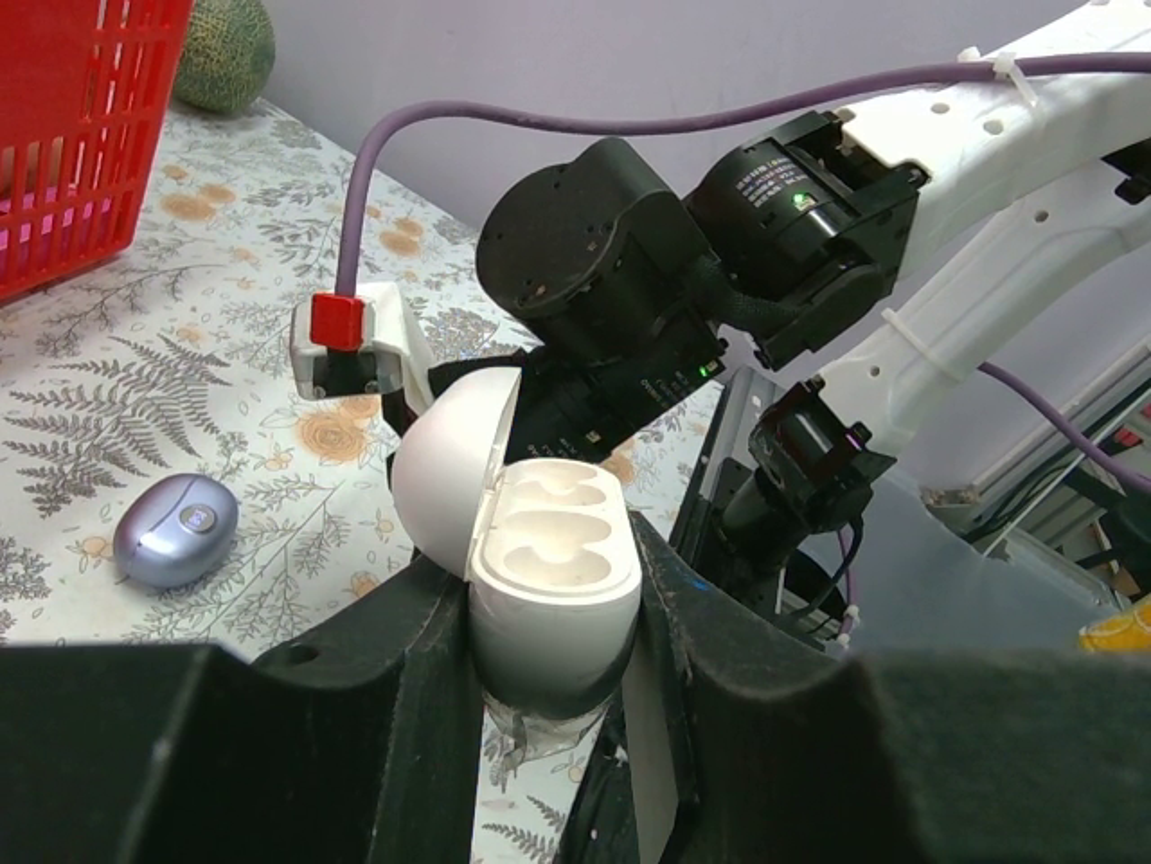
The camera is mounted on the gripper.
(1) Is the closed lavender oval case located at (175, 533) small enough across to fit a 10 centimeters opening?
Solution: yes
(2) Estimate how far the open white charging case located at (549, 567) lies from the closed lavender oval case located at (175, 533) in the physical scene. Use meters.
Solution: 0.305
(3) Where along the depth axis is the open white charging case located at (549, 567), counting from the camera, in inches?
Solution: 3.7
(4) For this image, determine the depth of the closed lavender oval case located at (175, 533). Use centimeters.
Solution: 33.7
